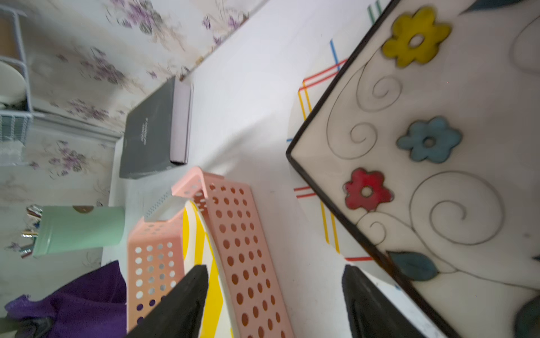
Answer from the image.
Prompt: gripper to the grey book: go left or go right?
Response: left

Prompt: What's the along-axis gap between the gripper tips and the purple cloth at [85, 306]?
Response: approximately 9.0 centimetres

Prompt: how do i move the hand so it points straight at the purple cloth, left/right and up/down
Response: 26.0 centimetres left; 18.9 centimetres down

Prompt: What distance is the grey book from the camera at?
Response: approximately 40.3 centimetres

